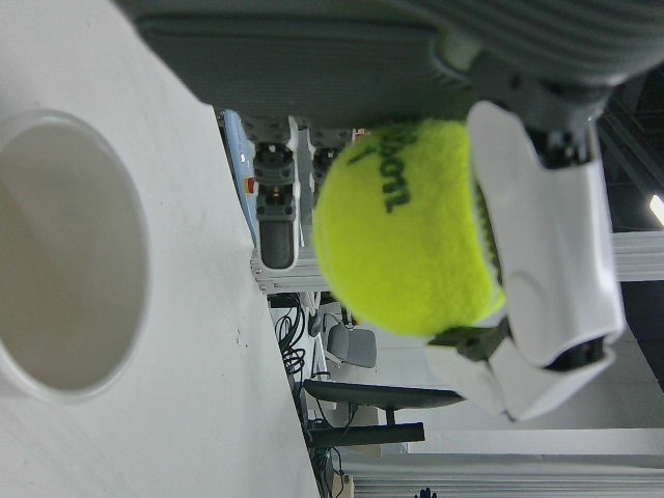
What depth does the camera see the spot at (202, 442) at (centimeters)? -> 48.2cm
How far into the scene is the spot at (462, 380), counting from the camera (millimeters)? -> 107mm
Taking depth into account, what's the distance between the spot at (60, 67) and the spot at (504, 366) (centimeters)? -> 31.1cm
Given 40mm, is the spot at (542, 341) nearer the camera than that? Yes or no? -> no
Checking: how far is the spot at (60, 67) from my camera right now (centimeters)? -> 29.1cm
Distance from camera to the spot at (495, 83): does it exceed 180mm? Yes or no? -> no
